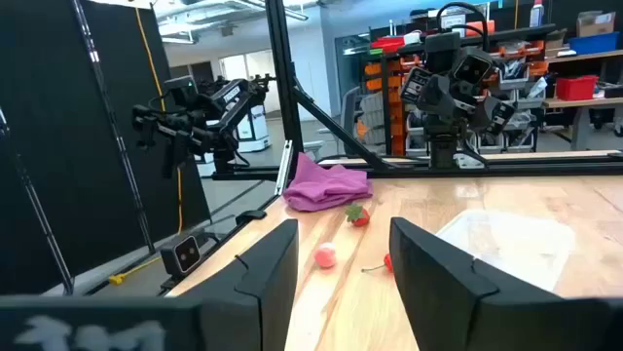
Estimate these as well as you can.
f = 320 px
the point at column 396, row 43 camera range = 263.6 centimetres
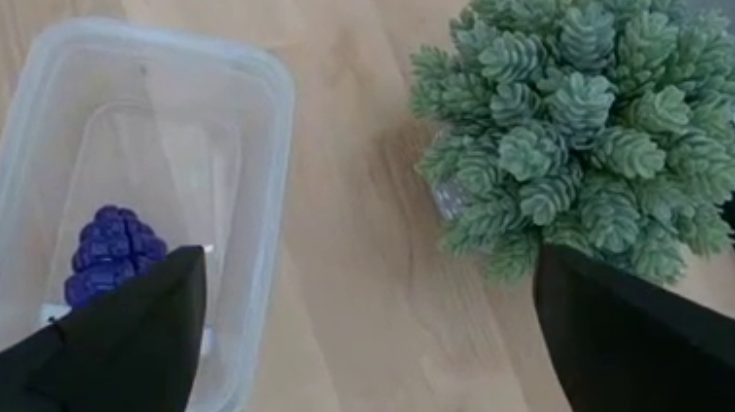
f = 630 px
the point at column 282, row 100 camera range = 28.6 centimetres
